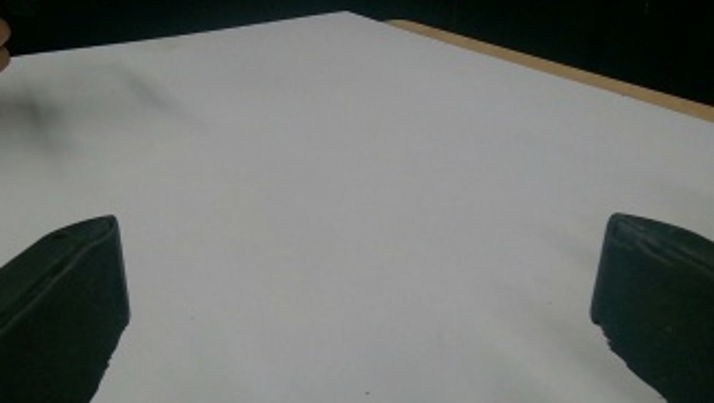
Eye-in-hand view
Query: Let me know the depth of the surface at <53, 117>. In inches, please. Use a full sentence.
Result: Relative to the camera, the surface at <53, 117> sits at a depth of 13.9 in.
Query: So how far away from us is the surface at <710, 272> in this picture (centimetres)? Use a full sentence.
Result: The range from the camera to the surface at <710, 272> is 7.0 cm.
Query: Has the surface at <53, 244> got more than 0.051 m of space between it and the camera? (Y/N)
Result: Y
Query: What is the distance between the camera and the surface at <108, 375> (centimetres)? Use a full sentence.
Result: The estimated depth of the surface at <108, 375> from the camera is 16.1 cm.
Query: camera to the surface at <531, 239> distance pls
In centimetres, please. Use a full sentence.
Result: In camera coordinates, the surface at <531, 239> has a depth of 24.1 cm.
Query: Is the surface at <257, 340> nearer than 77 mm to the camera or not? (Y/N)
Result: N
